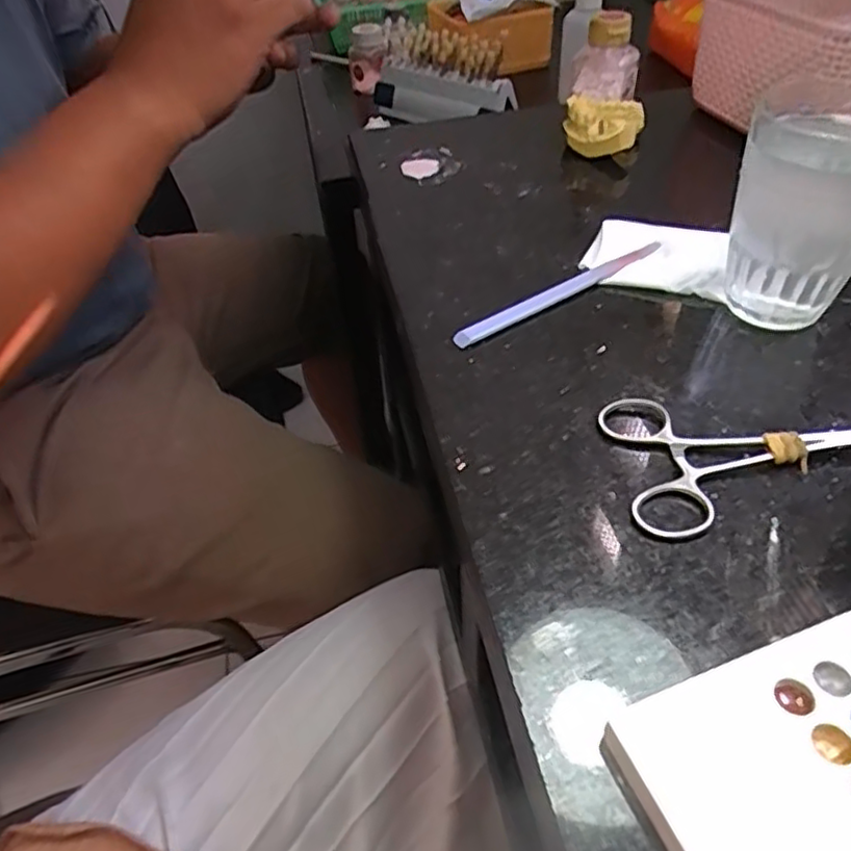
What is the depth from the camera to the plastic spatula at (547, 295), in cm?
35.2
